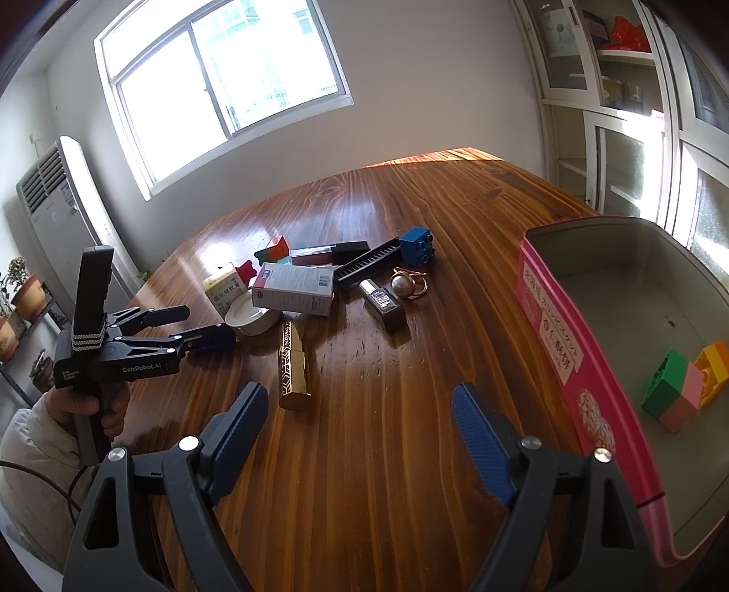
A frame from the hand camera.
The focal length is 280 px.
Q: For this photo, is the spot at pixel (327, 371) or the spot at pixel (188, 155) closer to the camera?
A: spot at pixel (327, 371)
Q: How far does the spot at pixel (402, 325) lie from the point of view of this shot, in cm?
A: 22.9
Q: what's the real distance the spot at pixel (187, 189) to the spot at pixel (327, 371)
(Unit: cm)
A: 159.9
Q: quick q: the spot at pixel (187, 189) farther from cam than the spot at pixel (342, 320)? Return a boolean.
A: True
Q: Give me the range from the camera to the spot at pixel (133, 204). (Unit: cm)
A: 126.7
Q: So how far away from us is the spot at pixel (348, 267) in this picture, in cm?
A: 30.2
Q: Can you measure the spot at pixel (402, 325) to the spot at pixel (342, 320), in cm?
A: 5.8
